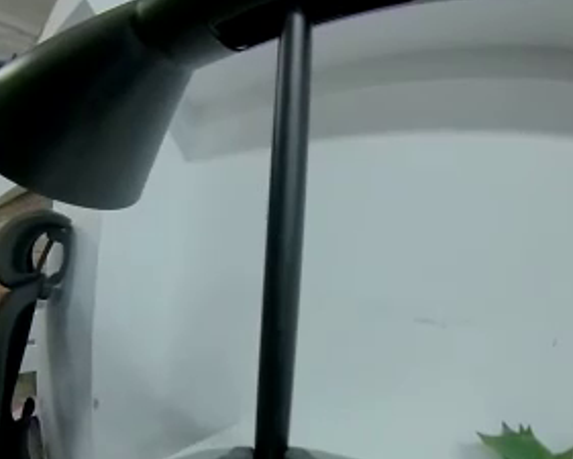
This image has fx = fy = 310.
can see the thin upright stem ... Yes.
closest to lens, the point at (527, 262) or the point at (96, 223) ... The point at (527, 262).
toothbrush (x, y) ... Not in this picture.
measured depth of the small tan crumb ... Not in the image.
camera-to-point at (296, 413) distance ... 0.478 meters.
